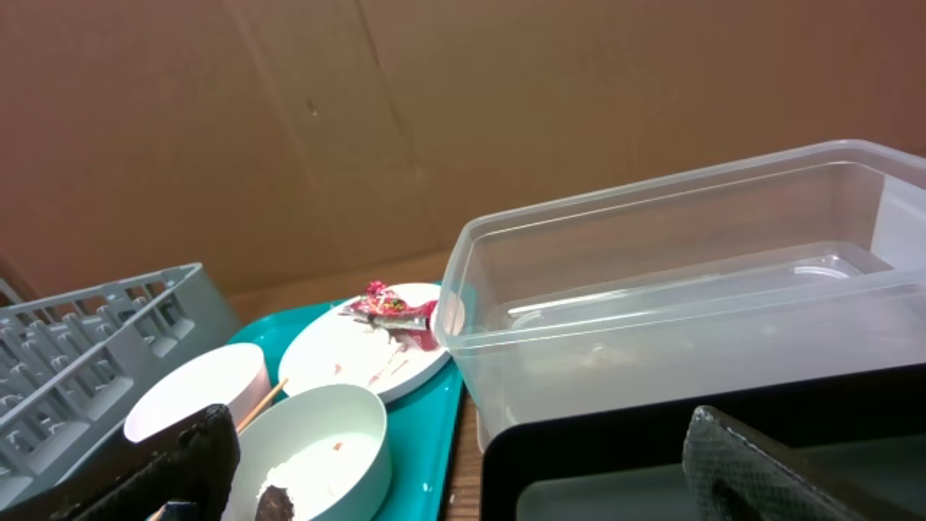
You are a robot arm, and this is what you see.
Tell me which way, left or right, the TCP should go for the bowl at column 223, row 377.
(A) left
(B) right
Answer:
(A) left
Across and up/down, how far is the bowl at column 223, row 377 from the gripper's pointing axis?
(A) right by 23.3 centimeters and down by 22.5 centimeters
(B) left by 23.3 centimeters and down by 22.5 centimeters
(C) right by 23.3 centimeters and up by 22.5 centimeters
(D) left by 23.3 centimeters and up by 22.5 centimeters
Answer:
(B) left by 23.3 centimeters and down by 22.5 centimeters
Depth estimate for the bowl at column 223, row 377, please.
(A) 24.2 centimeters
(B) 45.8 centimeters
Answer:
(B) 45.8 centimeters
